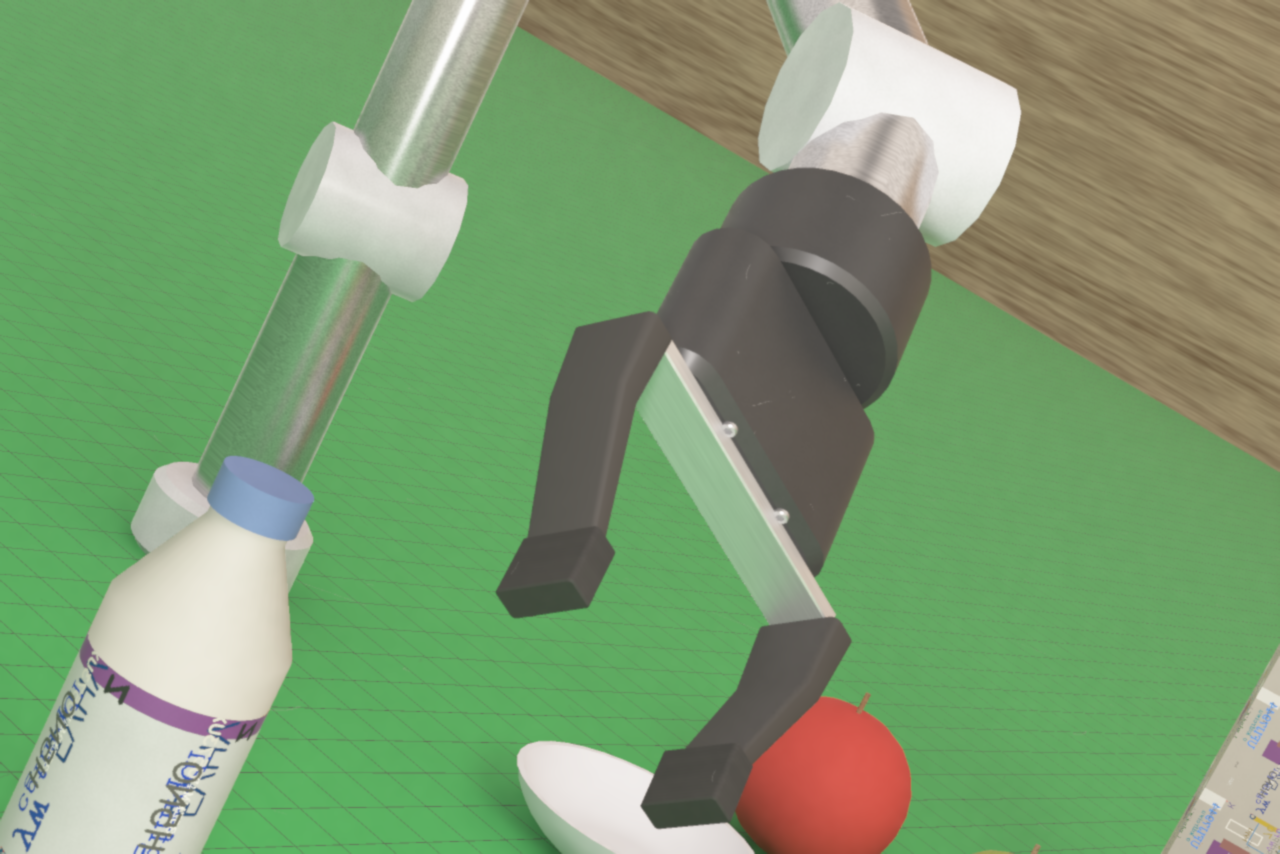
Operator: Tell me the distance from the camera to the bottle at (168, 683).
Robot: 80.5 centimeters.
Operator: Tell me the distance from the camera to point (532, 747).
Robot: 115.1 centimeters.
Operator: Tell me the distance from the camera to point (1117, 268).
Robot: 380.6 centimeters.
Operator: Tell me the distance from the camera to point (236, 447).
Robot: 122.1 centimeters.
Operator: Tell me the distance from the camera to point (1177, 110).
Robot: 377.8 centimeters.
